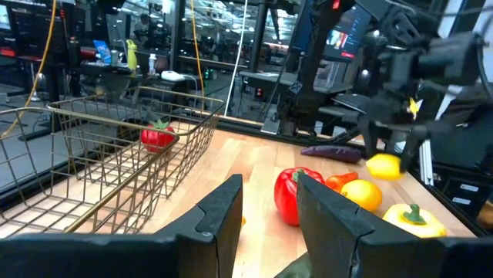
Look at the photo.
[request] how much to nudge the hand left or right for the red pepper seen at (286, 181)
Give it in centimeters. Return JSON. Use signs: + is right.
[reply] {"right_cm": 4.6}
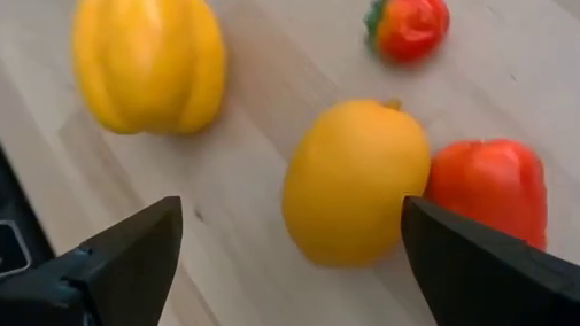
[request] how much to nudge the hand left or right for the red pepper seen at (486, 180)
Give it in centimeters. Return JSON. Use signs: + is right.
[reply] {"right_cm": 7.2}
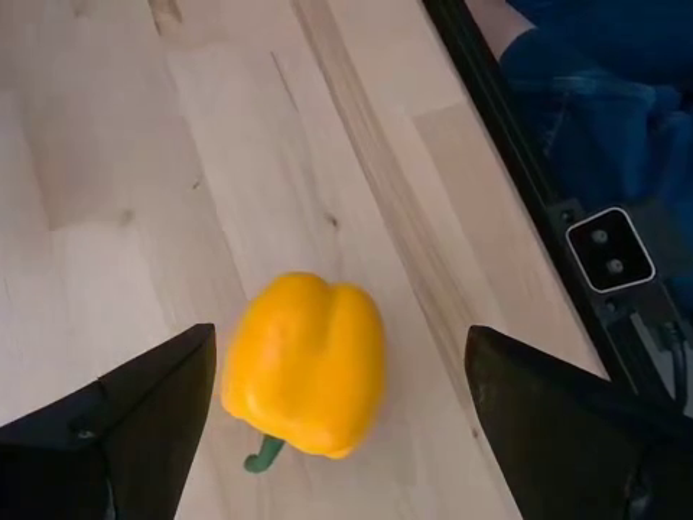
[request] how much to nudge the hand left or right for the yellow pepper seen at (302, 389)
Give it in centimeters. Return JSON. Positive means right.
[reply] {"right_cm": -1.0}
